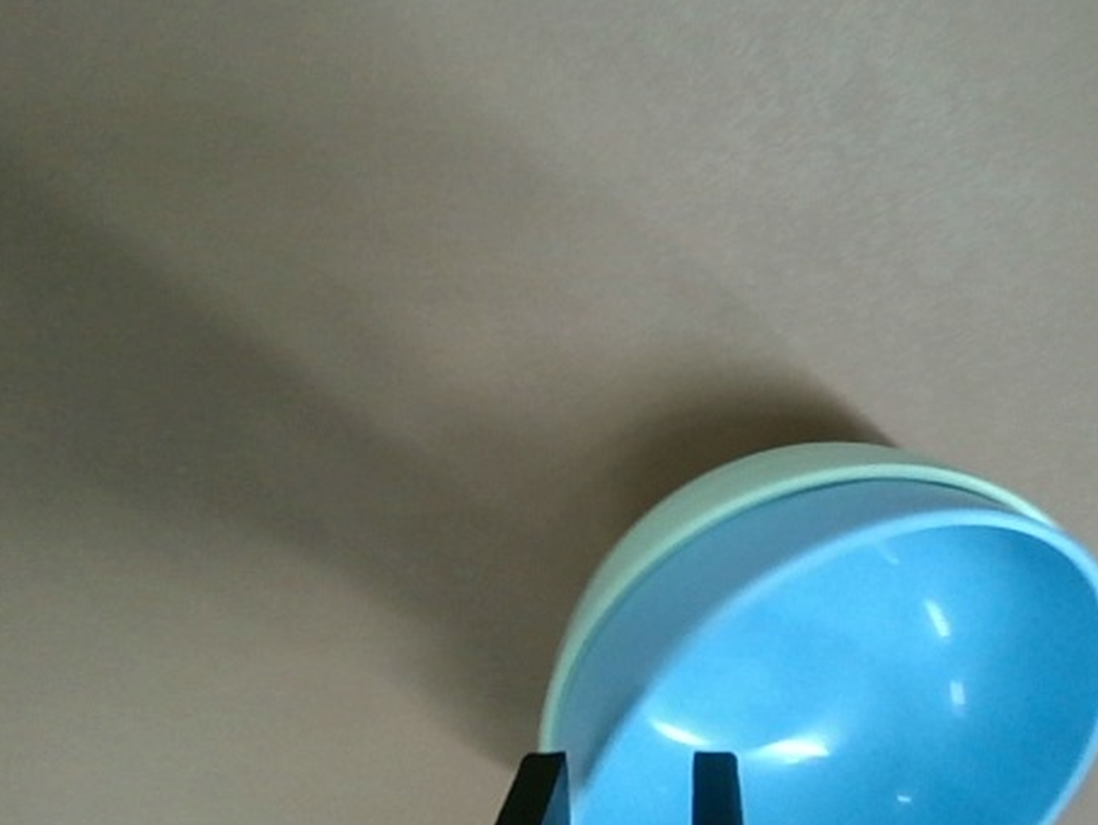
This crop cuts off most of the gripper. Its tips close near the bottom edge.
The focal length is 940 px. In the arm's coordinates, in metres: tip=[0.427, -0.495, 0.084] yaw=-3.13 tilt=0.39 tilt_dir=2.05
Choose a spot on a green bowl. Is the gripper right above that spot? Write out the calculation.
Green bowl: pixel (678, 521)
Going straight down, the gripper lands at: (584, 548)
Error right in the image: about 0.017 m
Error up in the image: about 0.032 m
Image right, in the arm's axes = (cos(yaw), sin(yaw)) = (cos(-3.13), sin(-3.13)) = (-1.000, -0.012)
Image up, in the arm's axes = (-sin(yaw), cos(yaw)) = (0.012, -1.000)
Move = error right * image right + error up * image up = 0.017 * (-1.000, -0.012) + 0.032 * (0.012, -1.000) = (-0.017, -0.032) m
New position = tip + move = (0.427, -0.495) + (-0.017, -0.032) = (0.410, -0.527) m
Length of the move = sqrt((-0.017)^2 + (-0.032)^2) = 0.036 m
Lined up (within 0.02 m)? 0.036 >= 0.02, so no
